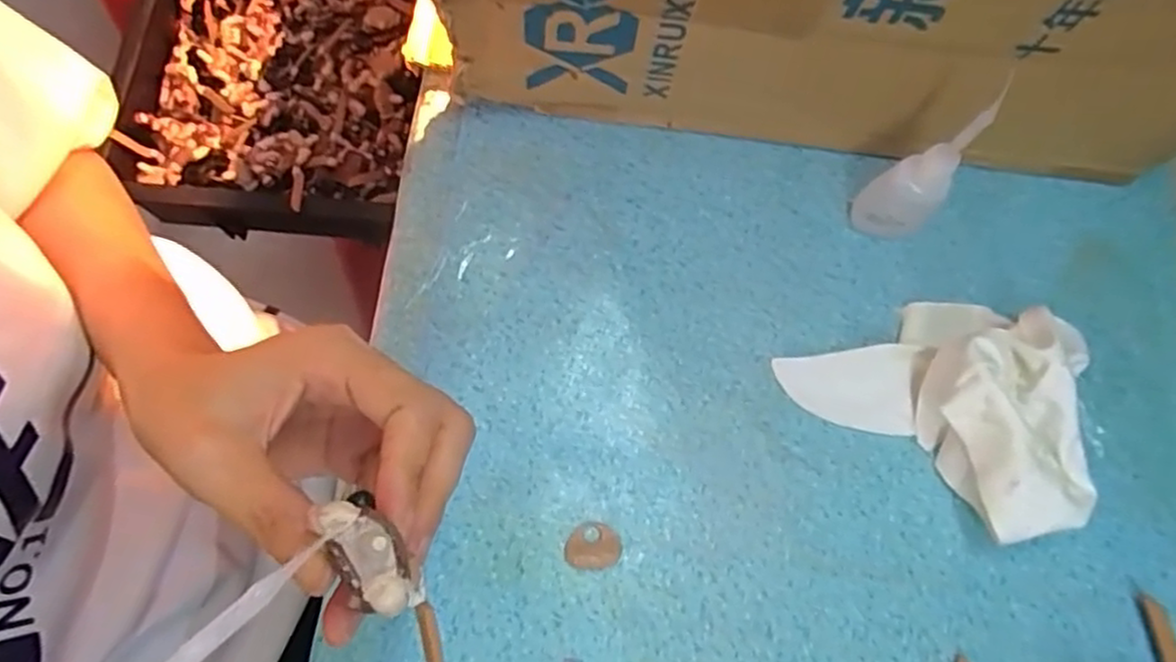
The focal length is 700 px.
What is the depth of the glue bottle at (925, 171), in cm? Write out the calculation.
Edge pixels: (849, 210), (1008, 89)
Real span ~ 9.2 cm
Span in the image = sqrt((1008 - 849)**2 + (210 - 89)**2) = 200 px
Depth = focal length * real span / span in the image = 700 * 9.2 / 200 = 32.2 cm
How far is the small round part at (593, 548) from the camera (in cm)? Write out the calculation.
Edge pixels: (563, 546), (622, 546)
Real span ~ 2.6 cm
Span in the image = 622 - 563 = 59 px
Depth = focal length * real span / span in the image = 700 * 2.6 / 59 = 30.8 cm
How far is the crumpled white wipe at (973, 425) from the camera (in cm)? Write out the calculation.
Edge pixels: (824, 353), (1079, 527)
Real span ~ 14.2 cm
Span in the image = sqrt((1079 - 824)**2 + (527 - 353)**2) = 309 px
Depth = focal length * real span / span in the image = 700 * 14.2 / 309 = 32.2 cm
